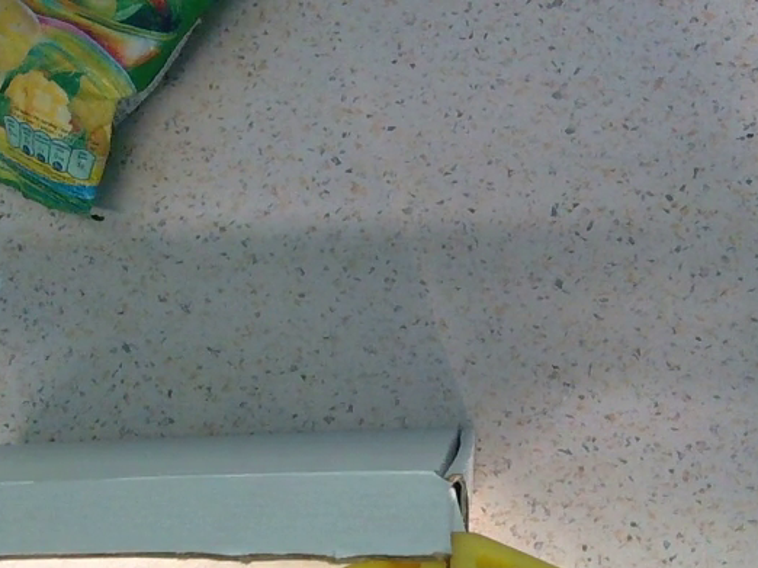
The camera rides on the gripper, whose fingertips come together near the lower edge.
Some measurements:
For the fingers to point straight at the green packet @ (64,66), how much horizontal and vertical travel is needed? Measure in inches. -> Left by 6.0 inches, up by 3.0 inches.
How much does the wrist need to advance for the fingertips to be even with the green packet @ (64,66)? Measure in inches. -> 7.2 inches.
